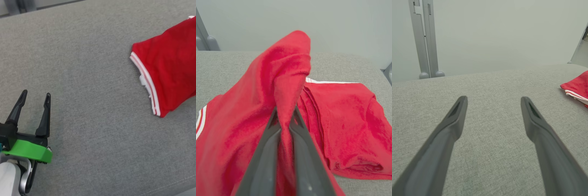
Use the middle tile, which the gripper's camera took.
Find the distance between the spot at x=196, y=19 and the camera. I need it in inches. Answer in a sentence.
The spot at x=196, y=19 is at a depth of 20.3 in.
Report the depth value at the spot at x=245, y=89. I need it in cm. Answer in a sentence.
The spot at x=245, y=89 appears at a camera distance of 12.1 cm.
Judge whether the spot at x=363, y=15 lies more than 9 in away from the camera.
Yes.
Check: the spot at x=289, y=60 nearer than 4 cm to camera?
No.
